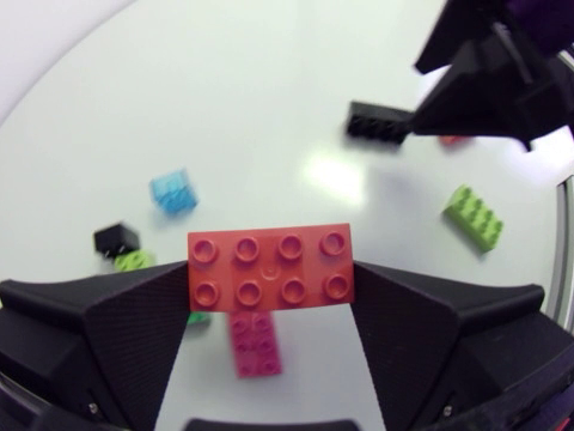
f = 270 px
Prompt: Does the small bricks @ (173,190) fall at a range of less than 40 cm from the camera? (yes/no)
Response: yes

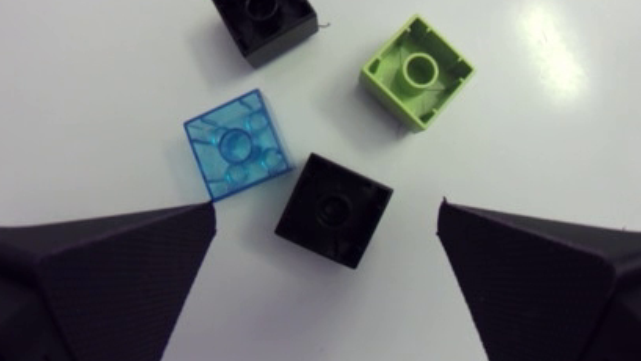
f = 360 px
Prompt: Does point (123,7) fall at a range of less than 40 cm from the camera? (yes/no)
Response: yes

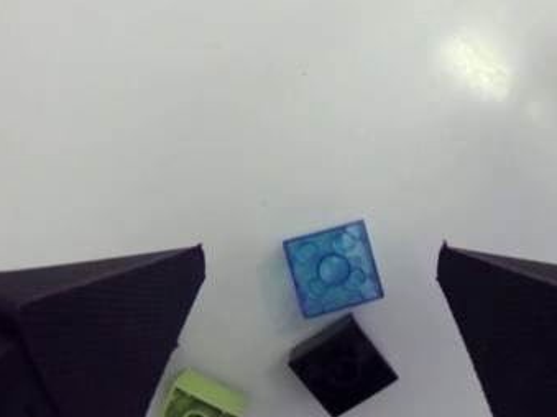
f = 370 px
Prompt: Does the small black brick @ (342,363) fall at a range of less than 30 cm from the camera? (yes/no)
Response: yes

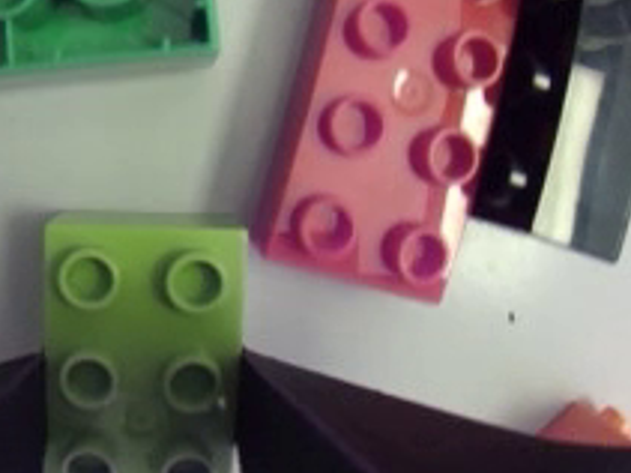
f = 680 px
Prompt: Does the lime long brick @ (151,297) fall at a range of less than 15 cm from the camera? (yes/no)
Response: yes

